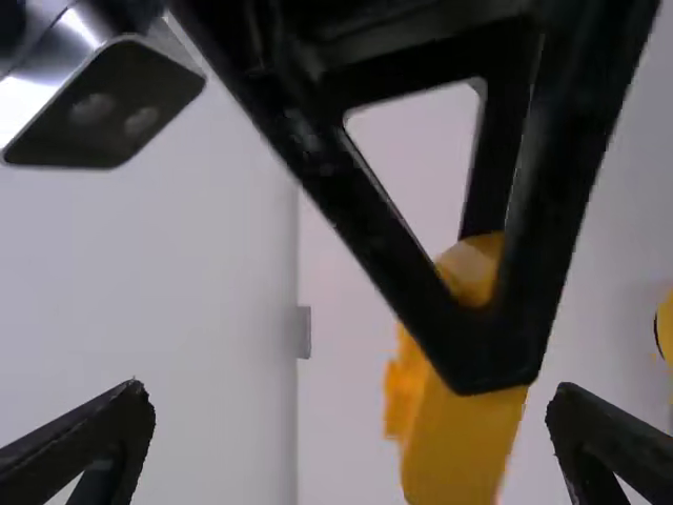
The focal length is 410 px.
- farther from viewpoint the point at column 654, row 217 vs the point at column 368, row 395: The point at column 368, row 395
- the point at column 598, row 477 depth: 8.1 cm
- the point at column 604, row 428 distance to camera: 7.5 cm
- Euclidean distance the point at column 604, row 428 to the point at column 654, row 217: 20.6 cm
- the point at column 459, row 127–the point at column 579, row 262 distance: 15.2 cm
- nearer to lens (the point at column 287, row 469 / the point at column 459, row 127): The point at column 459, row 127
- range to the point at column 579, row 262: 25.9 cm
